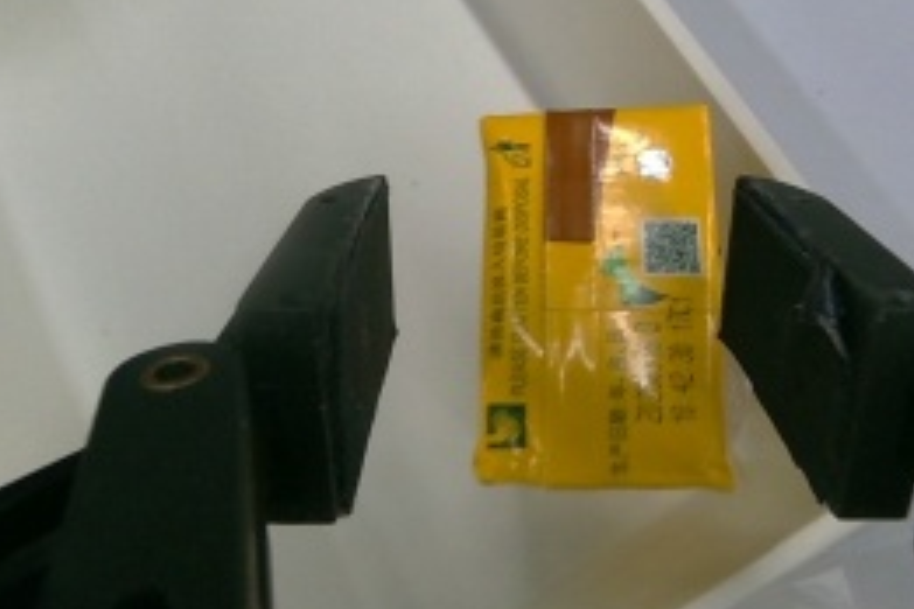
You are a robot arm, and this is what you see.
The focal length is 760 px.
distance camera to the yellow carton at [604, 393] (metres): 0.118
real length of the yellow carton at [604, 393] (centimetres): 6.0
